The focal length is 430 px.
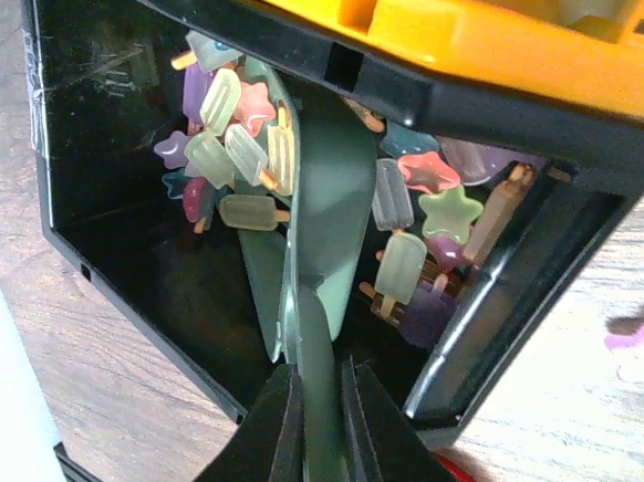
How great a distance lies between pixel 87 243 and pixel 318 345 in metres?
0.138

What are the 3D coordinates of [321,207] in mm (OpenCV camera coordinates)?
(0, -8, 106)

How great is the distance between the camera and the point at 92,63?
15.5 centimetres

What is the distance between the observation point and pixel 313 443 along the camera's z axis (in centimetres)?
7.4

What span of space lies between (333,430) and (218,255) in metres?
0.121

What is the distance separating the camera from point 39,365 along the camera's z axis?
0.531m

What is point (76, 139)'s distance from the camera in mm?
168

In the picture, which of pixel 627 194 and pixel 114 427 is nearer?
pixel 627 194

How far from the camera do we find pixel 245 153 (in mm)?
164

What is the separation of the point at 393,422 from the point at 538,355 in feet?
0.370

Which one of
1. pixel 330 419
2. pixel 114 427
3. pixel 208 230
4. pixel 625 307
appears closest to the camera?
pixel 330 419

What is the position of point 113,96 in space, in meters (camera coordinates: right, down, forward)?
(-0.083, -0.057, 0.168)

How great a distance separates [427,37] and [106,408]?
0.487 m

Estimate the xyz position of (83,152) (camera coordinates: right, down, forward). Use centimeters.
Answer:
(-9.7, -3.6, 17.3)

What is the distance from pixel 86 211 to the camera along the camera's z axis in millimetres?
189

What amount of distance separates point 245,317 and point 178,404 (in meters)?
0.221

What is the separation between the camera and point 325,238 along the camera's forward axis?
0.364ft

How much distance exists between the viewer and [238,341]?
0.496 feet

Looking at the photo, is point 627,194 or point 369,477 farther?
point 627,194

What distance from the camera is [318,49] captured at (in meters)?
0.069

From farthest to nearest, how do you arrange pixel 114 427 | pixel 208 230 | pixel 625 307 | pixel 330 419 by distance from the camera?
pixel 114 427 → pixel 208 230 → pixel 625 307 → pixel 330 419

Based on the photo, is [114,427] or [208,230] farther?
[114,427]
